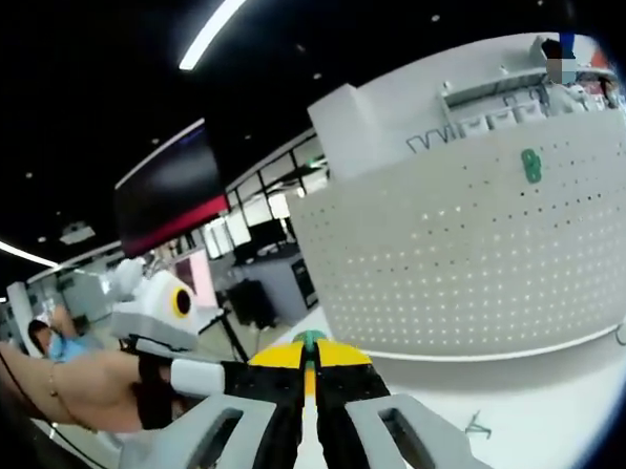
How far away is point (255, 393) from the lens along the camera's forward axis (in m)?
0.057

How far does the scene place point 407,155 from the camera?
246.5cm

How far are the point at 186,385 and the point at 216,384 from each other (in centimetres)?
1.9

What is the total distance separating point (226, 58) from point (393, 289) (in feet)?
8.022

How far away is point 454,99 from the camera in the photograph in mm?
1560

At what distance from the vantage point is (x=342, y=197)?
0.376 metres

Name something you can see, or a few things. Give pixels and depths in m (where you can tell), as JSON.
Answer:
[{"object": "wire hook", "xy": [474, 425]}, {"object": "plate", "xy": [475, 239], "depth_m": 0.254}]

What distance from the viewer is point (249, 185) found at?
5.019 m

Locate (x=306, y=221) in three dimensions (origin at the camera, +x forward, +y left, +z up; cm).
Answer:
(44.4, 1.4, 2.5)

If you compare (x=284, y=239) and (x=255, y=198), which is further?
(x=255, y=198)

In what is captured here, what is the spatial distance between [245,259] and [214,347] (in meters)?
1.264

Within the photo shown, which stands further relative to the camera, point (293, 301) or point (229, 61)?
point (293, 301)

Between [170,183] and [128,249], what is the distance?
0.392 meters

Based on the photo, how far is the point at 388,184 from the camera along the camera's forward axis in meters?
0.318

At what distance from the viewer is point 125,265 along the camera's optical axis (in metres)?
0.139

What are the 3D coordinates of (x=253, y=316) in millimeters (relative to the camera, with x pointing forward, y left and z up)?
(2532, 724, -1003)

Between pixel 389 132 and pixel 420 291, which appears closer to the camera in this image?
pixel 420 291

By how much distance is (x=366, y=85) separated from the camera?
2472 millimetres
